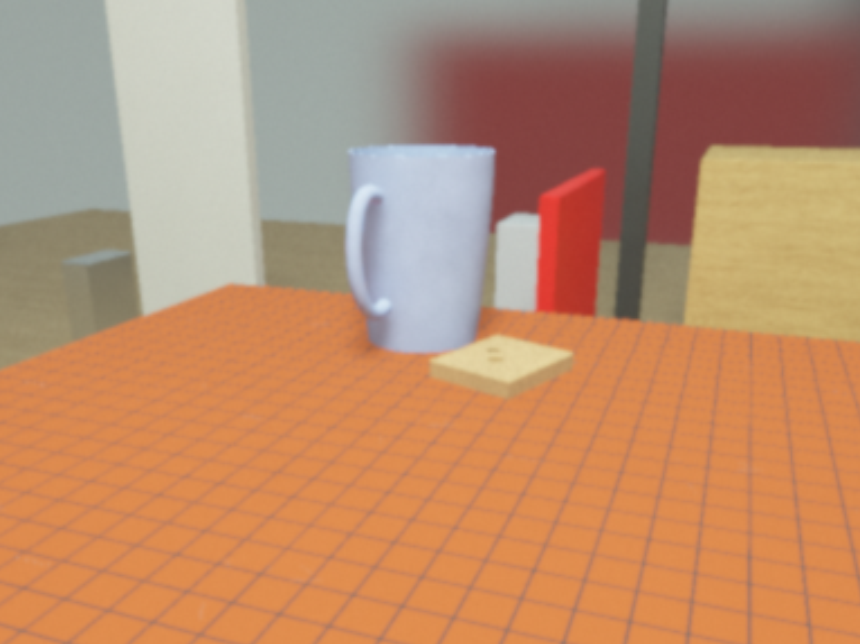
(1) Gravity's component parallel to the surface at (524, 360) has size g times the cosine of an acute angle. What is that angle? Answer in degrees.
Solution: 89 degrees
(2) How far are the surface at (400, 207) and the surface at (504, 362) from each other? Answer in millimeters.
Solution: 117 mm
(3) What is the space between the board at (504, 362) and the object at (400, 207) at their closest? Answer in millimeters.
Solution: 20 mm
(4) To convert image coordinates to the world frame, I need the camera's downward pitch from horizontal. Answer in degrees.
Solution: 16 degrees
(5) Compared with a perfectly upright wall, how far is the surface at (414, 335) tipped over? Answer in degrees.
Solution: 7 degrees
